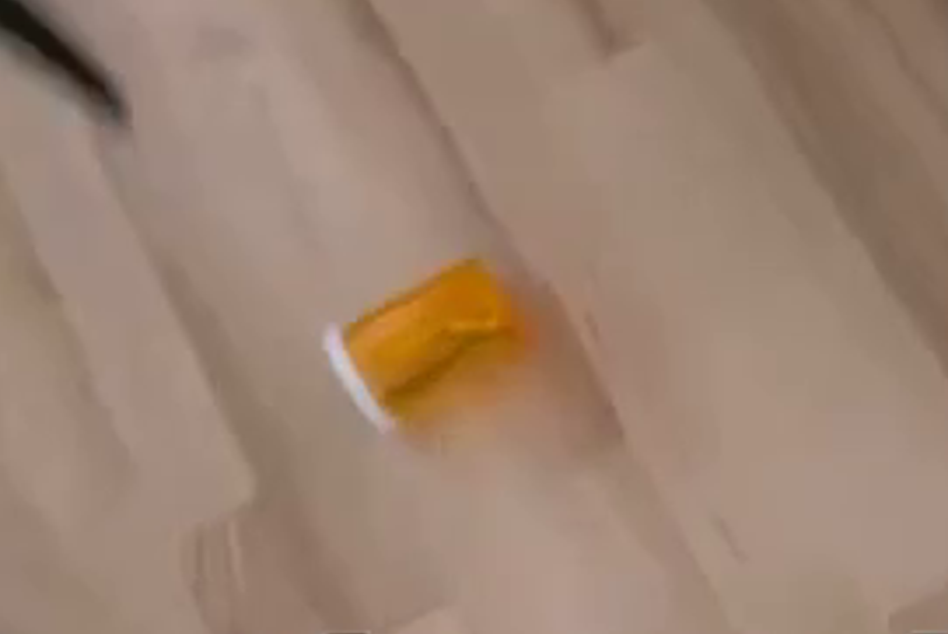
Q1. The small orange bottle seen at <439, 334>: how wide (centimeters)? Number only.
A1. 3.6

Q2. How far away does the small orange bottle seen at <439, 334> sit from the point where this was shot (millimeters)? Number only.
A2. 420

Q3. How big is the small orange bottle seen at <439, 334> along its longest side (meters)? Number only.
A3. 0.070

